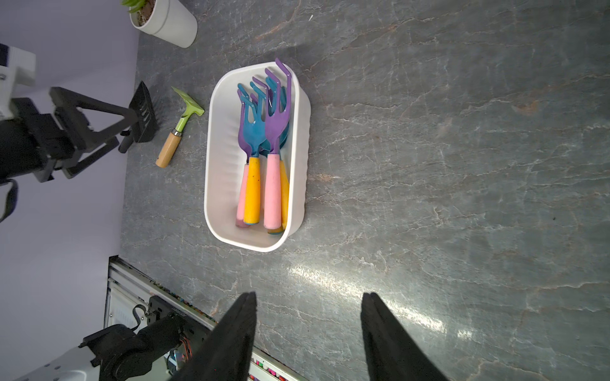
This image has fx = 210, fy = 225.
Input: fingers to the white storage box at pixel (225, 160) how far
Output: 12.6 inches
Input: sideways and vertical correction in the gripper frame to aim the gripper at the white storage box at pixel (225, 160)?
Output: left 5.6 inches; down 1.6 inches
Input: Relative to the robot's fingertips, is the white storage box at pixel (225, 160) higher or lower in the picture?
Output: higher
